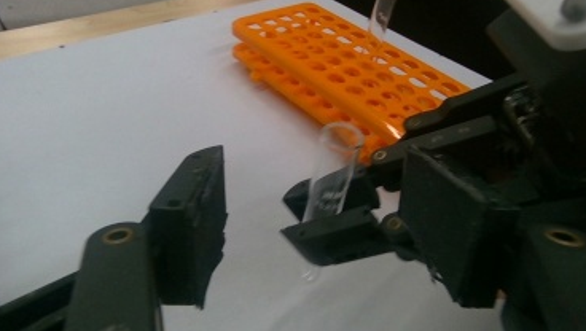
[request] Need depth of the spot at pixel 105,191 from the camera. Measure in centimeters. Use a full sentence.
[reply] The camera is separated from the spot at pixel 105,191 by 24.1 cm.
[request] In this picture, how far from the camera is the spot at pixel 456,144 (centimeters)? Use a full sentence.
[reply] The spot at pixel 456,144 has a depth from the camera of 14.1 cm.
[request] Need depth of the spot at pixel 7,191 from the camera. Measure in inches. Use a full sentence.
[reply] From the lens, the spot at pixel 7,191 is about 8.9 in away.
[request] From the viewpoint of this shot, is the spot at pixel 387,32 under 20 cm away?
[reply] No
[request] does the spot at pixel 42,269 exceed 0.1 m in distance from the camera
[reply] Yes
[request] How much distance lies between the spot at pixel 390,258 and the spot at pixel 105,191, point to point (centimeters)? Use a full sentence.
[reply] The segment joining the spot at pixel 390,258 and the spot at pixel 105,191 has a length of 20.7 cm.
